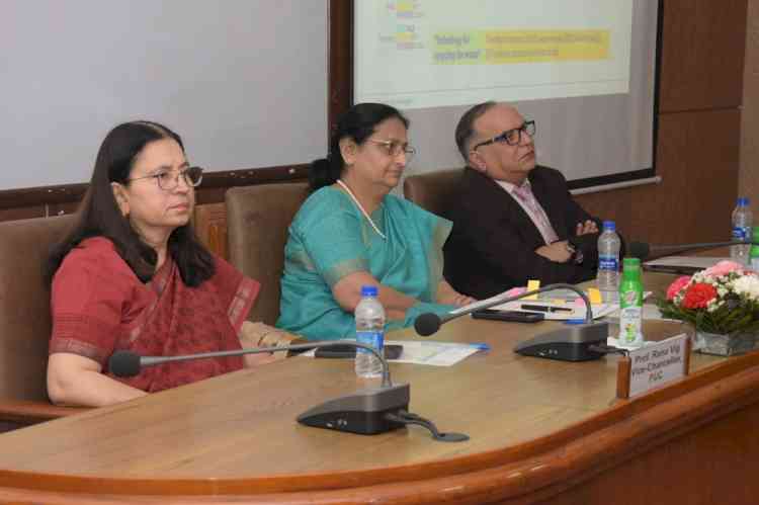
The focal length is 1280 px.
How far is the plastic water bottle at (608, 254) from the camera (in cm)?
364.1
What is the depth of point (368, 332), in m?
2.471
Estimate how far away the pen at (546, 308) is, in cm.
316.4
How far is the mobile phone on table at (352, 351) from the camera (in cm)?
265.2
